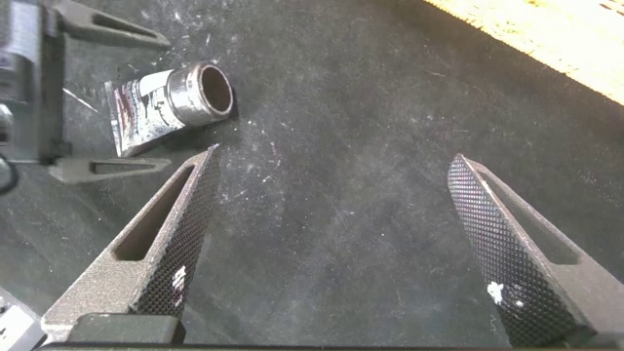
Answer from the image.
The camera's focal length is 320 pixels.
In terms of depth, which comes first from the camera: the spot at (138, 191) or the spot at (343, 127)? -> the spot at (343, 127)
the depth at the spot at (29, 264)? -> 32.9 centimeters
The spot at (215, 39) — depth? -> 28.4 centimeters
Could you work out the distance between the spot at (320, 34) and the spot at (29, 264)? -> 37.5 centimeters
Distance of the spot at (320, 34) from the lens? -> 26.4 centimeters
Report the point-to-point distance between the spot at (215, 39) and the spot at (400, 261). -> 25.1 centimeters
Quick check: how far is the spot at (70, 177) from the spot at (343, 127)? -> 20.6 centimeters
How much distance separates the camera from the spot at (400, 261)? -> 25.9 centimeters
